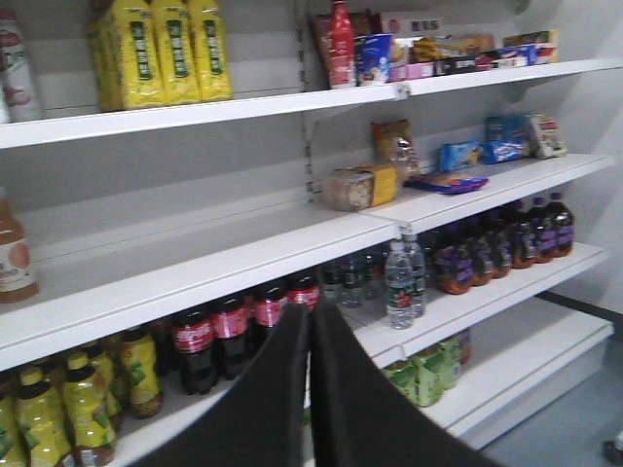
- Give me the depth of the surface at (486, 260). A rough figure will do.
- 1381 mm
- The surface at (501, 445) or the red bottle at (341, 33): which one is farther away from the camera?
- The surface at (501, 445)
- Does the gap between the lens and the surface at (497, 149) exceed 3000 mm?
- No
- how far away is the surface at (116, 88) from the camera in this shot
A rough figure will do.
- 856 mm
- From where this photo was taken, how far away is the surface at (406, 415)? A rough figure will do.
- 71 mm
